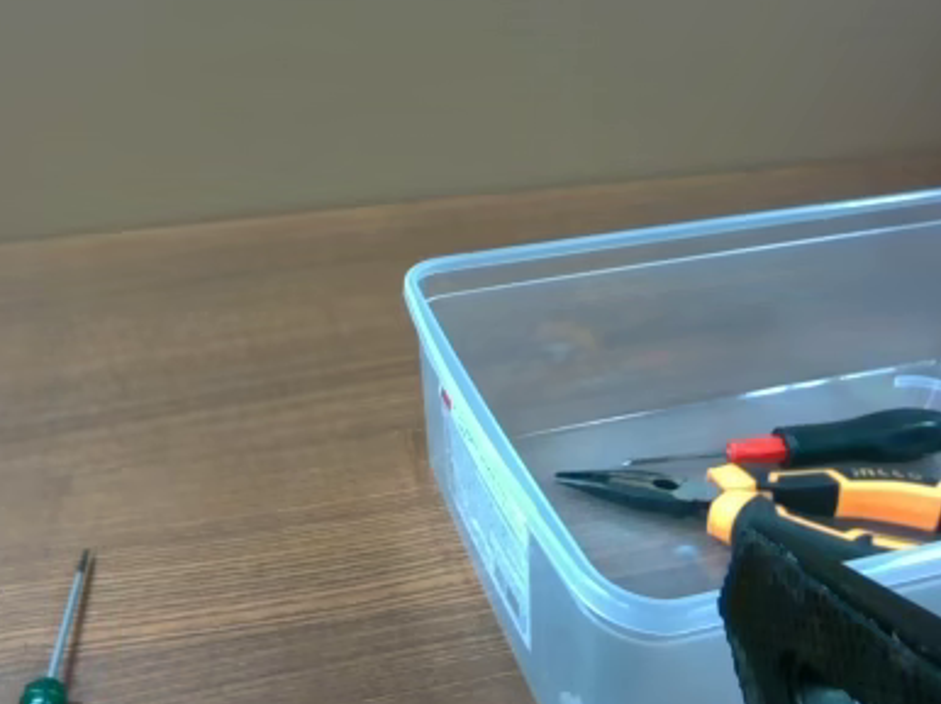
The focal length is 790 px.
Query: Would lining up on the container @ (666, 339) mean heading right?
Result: yes
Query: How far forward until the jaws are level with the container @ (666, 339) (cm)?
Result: 25.3 centimetres
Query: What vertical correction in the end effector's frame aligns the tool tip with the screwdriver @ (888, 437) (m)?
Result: 0.137 metres down
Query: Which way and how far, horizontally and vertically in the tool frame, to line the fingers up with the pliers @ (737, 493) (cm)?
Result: 15.1 centimetres to the right, 14.0 centimetres down
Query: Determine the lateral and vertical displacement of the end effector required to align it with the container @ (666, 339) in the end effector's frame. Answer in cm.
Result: 14.6 centimetres to the right, 11.5 centimetres down
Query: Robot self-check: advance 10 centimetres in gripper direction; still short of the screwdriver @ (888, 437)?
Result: yes
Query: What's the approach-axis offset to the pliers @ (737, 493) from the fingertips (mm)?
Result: 174 millimetres
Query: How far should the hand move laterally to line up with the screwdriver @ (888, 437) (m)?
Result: 0.230 metres to the right
